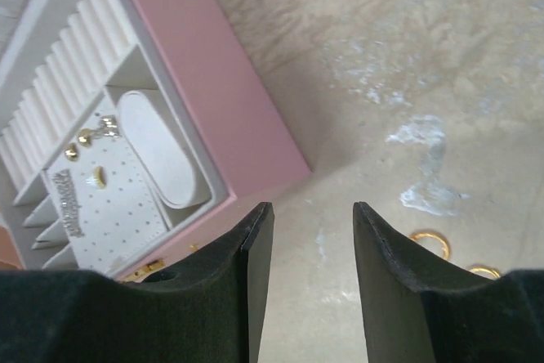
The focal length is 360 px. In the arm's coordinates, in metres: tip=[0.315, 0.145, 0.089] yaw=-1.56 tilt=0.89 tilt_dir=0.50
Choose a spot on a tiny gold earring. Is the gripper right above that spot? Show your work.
Tiny gold earring: at (70, 150)
Going straight down, the gripper lands at: (379, 180)
Error right in the image ≈ -0.189 m
Error up in the image ≈ 0.016 m
Image right, in the arm's axes = (cos(yaw), sin(yaw)) = (cos(-1.56), sin(-1.56)) = (0.011, -1.000)
Image up, in the arm's axes = (-sin(yaw), cos(yaw)) = (1.000, 0.011)
Move = error right × image right + error up × image up = -0.189 × (0.011, -1.000) + 0.016 × (1.000, 0.011) = (0.014, 0.189) m
New position = tip + move = (0.315, 0.145) + (0.014, 0.189) = (0.329, 0.334) m
Length of the move = √(0.014² + 0.189²) = 0.190 m
Lined up (within 0.02 m)? 0.190 ≥ 0.02, so no
